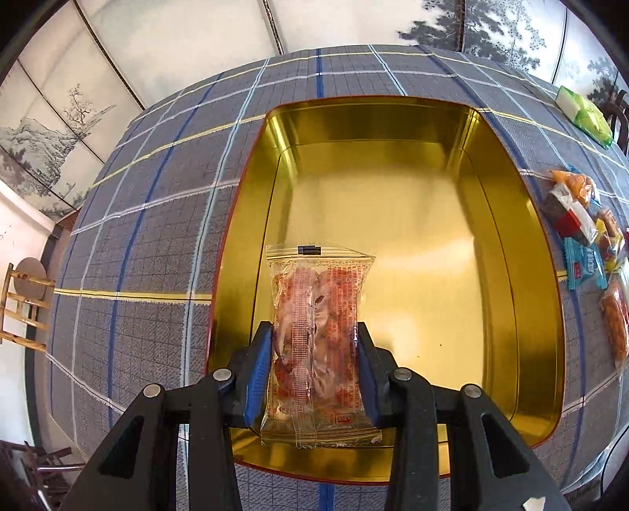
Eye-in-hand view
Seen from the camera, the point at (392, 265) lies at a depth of 0.147m.
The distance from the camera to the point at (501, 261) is 0.133m.
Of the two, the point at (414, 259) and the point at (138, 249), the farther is the point at (138, 249).
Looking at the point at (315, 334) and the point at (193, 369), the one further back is the point at (193, 369).
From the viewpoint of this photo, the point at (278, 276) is 0.116m away.
